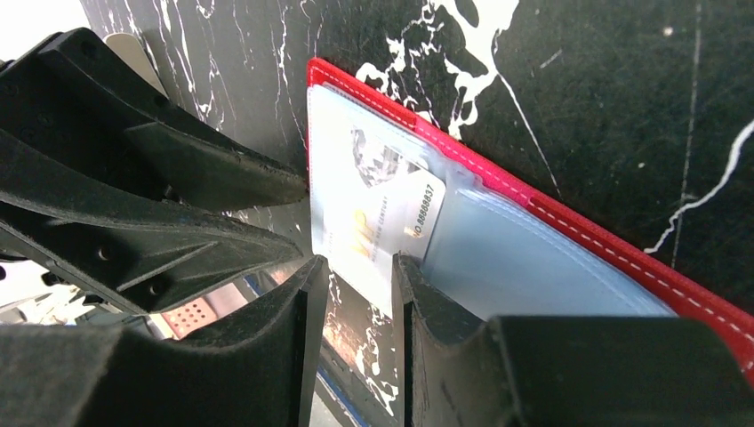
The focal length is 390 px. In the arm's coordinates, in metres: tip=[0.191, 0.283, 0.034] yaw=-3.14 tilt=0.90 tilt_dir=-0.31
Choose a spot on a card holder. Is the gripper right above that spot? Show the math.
Card holder: pixel (541, 264)
Where the gripper would land: (382, 248)
Gap right in the image ≈ 0.060 m
Gap up in the image ≈ 0.032 m, after correcting for the viewing angle (in raw pixels, the point is below the landing spot)
Image right, in the arm's axes = (cos(yaw), sin(yaw)) = (cos(-3.14), sin(-3.14)) = (-1.000, -0.002)
Image up, in the arm's axes = (-sin(yaw), cos(yaw)) = (0.002, -1.000)
Move = gap right × image right + gap up × image up = 0.060 × (-1.000, -0.002) + 0.032 × (0.002, -1.000) = (-0.060, -0.032) m
New position = tip + move = (0.191, 0.283) + (-0.060, -0.032) = (0.131, 0.251) m
Length of the move = √((-0.060)² + (-0.032)²) = 0.068 m
Lined up (within 0.02 m)? 0.068 ≥ 0.02, so no
